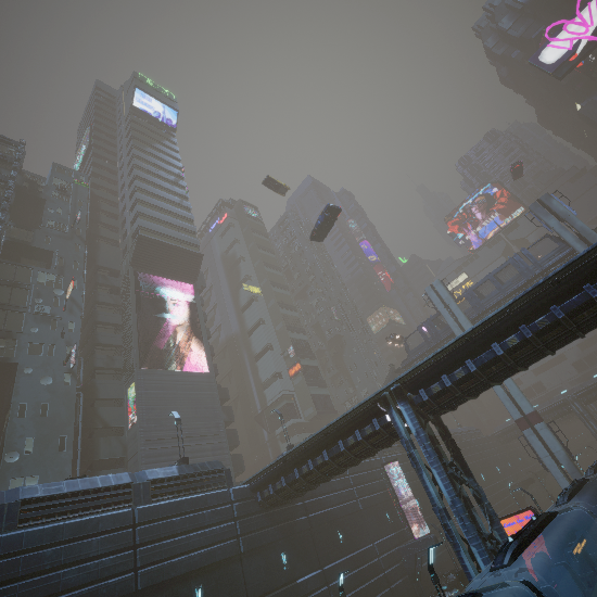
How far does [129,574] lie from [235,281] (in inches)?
2554

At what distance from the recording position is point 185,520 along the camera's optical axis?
20322 millimetres

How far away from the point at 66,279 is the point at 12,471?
2043 cm

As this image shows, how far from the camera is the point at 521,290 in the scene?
119ft

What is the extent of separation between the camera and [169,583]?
60.0ft

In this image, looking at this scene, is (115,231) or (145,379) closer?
(145,379)

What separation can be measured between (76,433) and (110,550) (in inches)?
782

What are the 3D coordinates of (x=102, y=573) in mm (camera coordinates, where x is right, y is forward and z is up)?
(-9092, 16753, -12801)

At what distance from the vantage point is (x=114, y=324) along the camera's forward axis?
42.1m

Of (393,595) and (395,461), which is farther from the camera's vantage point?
(395,461)

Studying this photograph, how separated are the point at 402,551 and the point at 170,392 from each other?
26.1 m

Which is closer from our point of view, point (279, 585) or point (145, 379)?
point (279, 585)

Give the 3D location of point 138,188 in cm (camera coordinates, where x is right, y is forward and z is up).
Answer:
(-2361, 5193, 1637)

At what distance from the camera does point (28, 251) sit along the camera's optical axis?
40178mm

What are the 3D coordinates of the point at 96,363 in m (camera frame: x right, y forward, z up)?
(-21.34, 37.62, -6.79)

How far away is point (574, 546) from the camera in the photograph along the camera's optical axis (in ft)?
33.7

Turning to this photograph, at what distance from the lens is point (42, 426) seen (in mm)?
29919

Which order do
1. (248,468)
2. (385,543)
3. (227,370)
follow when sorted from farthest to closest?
1. (227,370)
2. (248,468)
3. (385,543)

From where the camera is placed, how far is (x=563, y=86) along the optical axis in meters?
75.7

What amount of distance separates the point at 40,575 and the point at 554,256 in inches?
1767

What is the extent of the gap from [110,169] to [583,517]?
71.2m

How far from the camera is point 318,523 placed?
25716 mm

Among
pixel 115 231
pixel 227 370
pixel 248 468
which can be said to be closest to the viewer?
pixel 115 231
